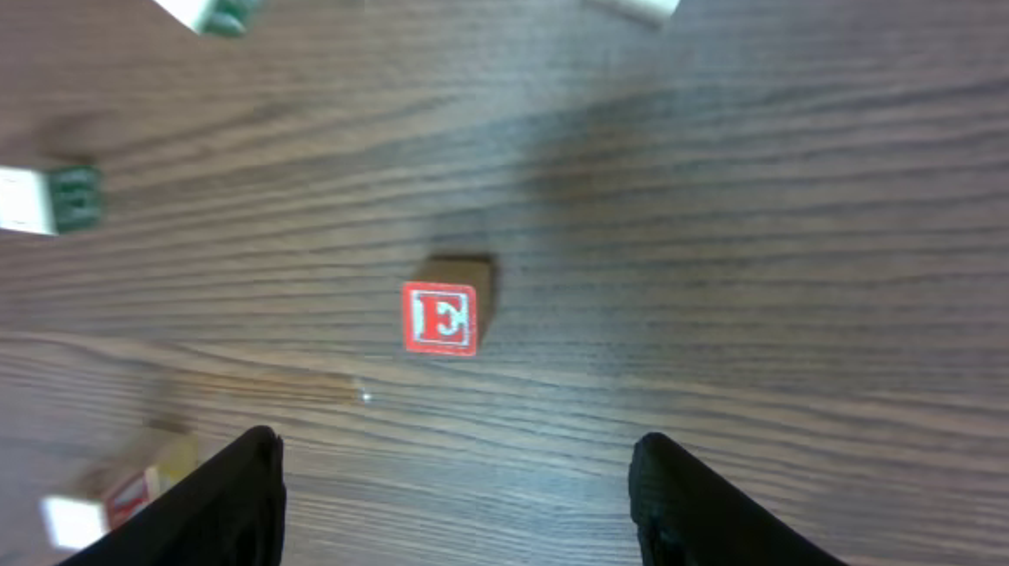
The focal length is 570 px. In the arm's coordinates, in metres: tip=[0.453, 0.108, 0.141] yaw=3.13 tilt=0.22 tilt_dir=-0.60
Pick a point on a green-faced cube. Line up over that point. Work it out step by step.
Green-faced cube: at (37, 202)
Where the gripper would land: (539, 233)
Gap right in the image ≈ -0.218 m
Gap up in the image ≈ 0.007 m
Image right, in the arm's axes = (cos(yaw), sin(yaw)) = (cos(3.13), sin(3.13)) = (-1.000, 0.012)
Image up, in the arm's axes = (-sin(yaw), cos(yaw)) = (-0.012, -1.000)
Move = gap right × image right + gap up × image up = -0.218 × (-1.000, 0.012) + 0.007 × (-0.012, -1.000) = (0.218, -0.010) m
Goal = tip + move = (0.453, 0.108) + (0.218, -0.010) = (0.671, 0.098) m
Length of the move = √(0.218² + (-0.010)²) = 0.218 m
Already lined up (within 0.02 m)? 0.218 ≥ 0.02, so no
